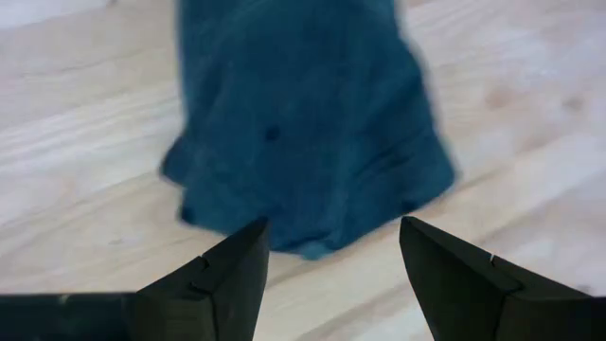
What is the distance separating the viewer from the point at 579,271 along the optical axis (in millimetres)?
288

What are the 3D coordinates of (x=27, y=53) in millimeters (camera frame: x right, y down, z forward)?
(-148, -64, 162)

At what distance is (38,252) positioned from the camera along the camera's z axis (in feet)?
0.55

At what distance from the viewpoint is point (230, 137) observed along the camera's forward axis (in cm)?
15.4

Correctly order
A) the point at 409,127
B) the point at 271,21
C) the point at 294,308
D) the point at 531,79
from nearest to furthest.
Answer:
the point at 271,21 < the point at 409,127 < the point at 294,308 < the point at 531,79

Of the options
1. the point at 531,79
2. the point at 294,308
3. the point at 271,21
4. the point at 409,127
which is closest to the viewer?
the point at 271,21

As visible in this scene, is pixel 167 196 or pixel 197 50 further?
pixel 167 196

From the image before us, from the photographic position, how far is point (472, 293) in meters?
0.07

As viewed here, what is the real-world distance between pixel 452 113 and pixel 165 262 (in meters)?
0.23

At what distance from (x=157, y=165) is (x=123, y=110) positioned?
0.119ft

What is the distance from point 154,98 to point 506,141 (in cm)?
27.1

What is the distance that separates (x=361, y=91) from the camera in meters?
0.16

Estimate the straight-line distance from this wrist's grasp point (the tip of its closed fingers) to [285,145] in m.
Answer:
0.06

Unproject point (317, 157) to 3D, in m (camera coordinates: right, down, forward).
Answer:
(0.007, -0.009, 0.164)

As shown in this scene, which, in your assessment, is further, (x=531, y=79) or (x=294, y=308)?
(x=531, y=79)

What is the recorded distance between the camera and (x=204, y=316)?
0.06 m

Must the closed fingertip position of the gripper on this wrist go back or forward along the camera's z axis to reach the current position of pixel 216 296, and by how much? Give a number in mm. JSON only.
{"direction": "back", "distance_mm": 50}

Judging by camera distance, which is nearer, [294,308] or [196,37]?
[196,37]

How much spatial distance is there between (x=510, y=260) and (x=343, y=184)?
0.19m

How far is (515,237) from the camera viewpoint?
0.866 feet

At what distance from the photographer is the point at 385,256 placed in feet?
0.75

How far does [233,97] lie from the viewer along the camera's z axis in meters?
0.15

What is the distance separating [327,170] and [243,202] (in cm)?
4.8

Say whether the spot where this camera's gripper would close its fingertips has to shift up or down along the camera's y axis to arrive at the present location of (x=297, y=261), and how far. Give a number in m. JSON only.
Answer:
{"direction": "down", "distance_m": 0.041}

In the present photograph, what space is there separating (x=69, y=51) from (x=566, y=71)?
0.38m

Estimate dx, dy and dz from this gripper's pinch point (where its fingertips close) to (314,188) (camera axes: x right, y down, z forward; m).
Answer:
(-0.005, -0.011, 0.058)

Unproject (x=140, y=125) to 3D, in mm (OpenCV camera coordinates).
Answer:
(-97, -28, 179)
